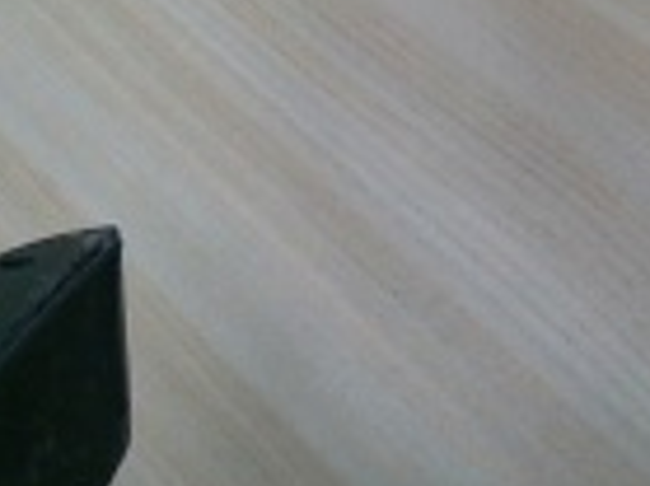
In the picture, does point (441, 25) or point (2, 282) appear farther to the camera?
point (441, 25)

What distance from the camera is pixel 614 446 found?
0.420ft

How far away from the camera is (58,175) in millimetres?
155

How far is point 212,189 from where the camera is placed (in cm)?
15.1

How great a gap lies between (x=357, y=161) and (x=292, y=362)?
0.032m

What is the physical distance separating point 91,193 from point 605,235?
75 mm

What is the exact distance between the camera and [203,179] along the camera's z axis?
0.500ft

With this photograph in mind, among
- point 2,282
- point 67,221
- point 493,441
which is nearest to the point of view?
point 2,282

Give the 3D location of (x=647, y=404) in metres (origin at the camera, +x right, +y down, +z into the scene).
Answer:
(0.042, 0.021, 0.130)

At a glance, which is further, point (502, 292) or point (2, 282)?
point (502, 292)

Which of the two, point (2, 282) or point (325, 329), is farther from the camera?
point (325, 329)

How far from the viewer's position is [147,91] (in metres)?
0.161

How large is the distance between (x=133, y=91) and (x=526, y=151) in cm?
6.2

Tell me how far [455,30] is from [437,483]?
0.072 m

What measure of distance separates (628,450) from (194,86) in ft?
0.277

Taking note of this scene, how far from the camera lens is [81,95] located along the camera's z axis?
0.530ft

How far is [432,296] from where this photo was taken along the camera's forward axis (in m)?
0.140

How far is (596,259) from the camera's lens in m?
0.140

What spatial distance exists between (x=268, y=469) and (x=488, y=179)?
5.2 cm

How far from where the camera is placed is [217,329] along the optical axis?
0.141 m

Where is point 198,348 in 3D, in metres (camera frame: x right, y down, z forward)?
(-0.017, 0.014, 0.140)

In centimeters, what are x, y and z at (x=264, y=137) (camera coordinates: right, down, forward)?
(-0.9, -1.6, 15.4)

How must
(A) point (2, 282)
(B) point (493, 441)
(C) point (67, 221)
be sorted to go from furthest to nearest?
(C) point (67, 221) > (B) point (493, 441) > (A) point (2, 282)
